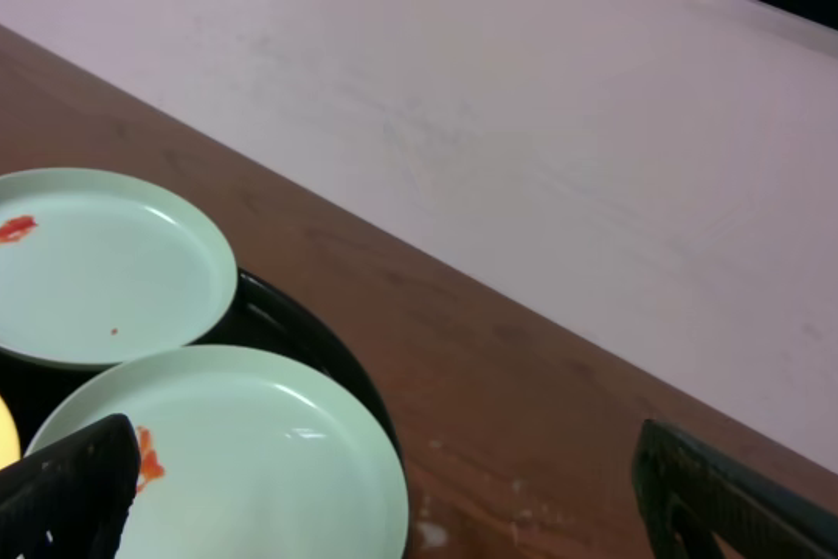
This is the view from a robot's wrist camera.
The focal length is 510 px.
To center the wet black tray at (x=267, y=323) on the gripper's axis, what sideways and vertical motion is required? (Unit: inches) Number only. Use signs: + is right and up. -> -3, -5
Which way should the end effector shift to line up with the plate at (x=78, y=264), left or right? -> left
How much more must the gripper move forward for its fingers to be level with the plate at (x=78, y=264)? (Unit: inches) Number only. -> 10
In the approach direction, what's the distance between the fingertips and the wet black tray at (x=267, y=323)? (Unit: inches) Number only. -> 11
